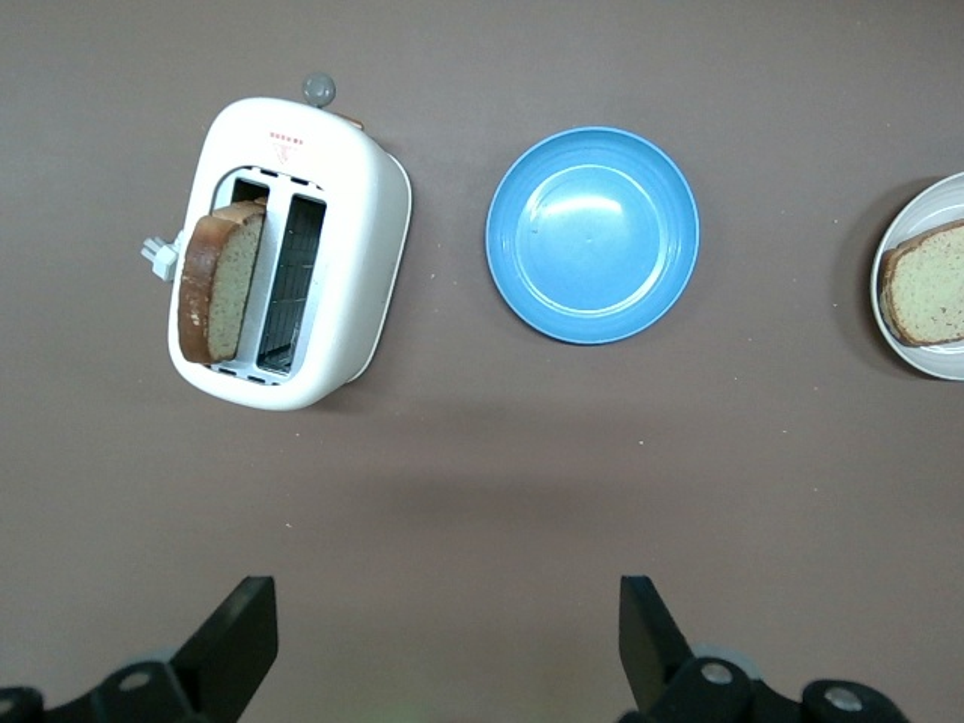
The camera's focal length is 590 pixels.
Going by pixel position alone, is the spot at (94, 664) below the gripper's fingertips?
yes
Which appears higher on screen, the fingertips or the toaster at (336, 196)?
the toaster at (336, 196)
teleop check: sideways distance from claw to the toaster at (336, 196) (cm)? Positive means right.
-9.5
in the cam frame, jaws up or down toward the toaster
up
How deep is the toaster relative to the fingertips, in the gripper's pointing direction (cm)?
25.7
